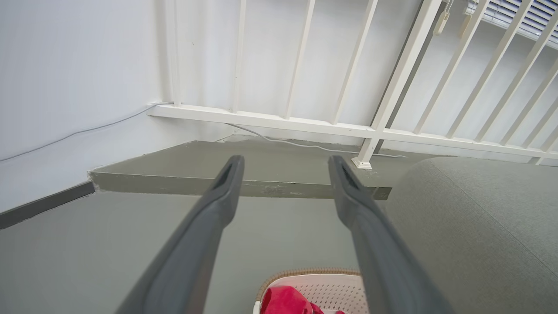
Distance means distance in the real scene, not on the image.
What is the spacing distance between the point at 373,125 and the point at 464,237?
53.4cm

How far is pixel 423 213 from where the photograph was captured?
54.2cm

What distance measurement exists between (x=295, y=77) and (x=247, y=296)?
2.132ft

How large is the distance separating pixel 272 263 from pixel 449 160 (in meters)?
0.568

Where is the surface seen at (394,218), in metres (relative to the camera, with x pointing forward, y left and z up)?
(0.640, -0.351, -0.209)

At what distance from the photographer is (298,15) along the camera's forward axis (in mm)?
837

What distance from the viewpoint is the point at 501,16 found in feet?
2.440

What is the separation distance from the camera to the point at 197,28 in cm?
69.8

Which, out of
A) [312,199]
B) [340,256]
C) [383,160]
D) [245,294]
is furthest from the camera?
[383,160]

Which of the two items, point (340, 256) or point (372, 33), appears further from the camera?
point (372, 33)

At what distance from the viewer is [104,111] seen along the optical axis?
59.2 centimetres

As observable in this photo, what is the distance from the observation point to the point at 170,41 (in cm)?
61.5

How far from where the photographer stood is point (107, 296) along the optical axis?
0.443 metres

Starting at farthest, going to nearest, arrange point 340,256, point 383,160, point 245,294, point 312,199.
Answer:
point 383,160 → point 312,199 → point 340,256 → point 245,294

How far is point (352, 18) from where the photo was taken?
87.2 cm

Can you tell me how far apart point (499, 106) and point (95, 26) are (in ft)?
4.833

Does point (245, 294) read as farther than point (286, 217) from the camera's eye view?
No

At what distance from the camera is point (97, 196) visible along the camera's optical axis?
658 millimetres

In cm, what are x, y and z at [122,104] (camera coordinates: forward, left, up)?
(62.4, 46.7, 13.4)

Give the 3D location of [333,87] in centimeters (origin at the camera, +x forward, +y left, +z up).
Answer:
(102.2, -26.3, 30.2)

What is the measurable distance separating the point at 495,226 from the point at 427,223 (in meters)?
0.140

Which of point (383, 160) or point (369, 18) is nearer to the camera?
point (369, 18)

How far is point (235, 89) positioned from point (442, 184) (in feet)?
2.170
